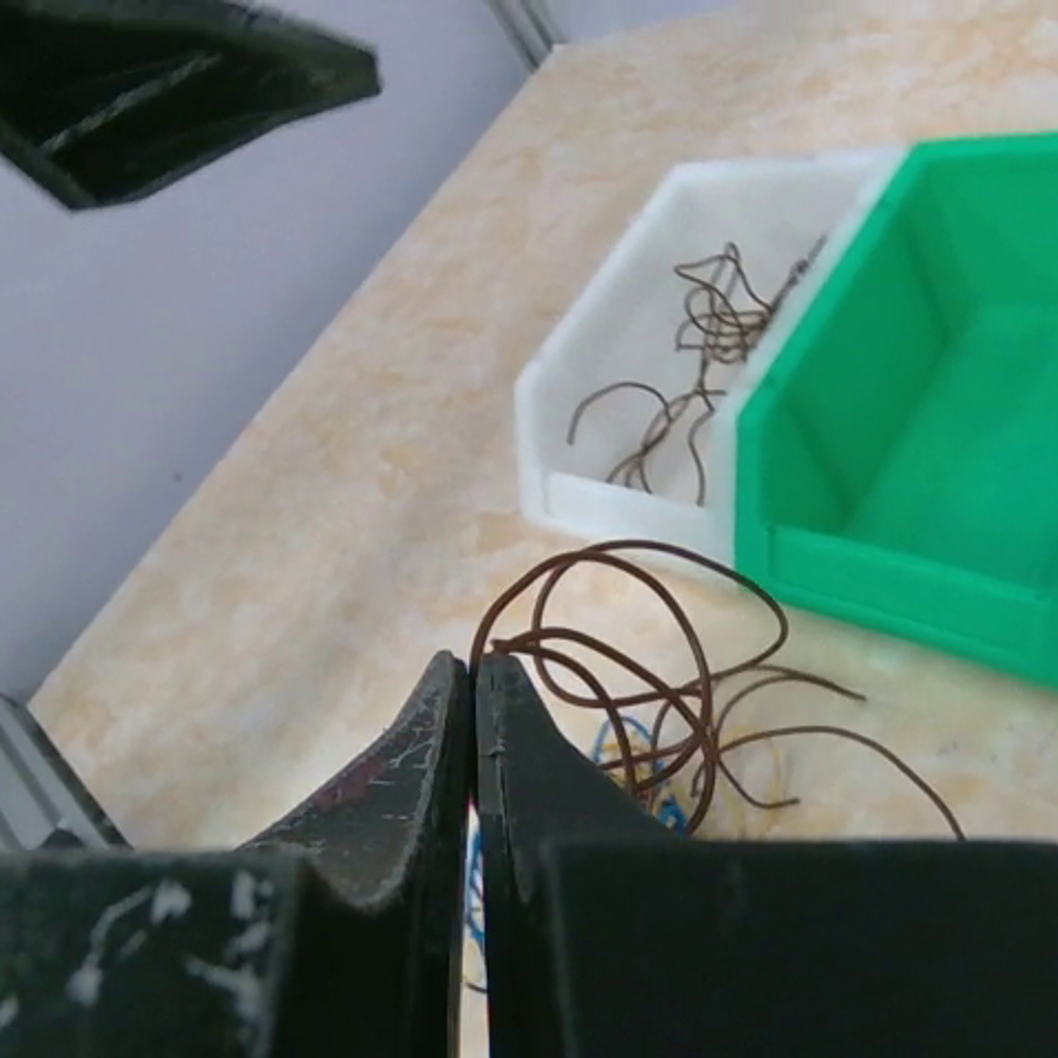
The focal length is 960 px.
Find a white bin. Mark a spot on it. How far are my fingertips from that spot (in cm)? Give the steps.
Where the fingertips would meet: at (482, 670), depth ~ 14.9 cm
White bin: at (764, 204), depth ~ 42.9 cm
Forward = object depth - fingertip depth = 42.9 - 14.9 = 28.0 cm
Right of the fingertips ~ 11.9 cm
Down from the fingertips ~ -17.0 cm
Distance = sqrt(forward**2 + right**2 + down**2) = sqrt(28.0**2 + 11.9**2 + (-17.0)**2) = 34.9 cm
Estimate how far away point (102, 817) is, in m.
0.551
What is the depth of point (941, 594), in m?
0.294
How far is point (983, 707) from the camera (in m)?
0.309
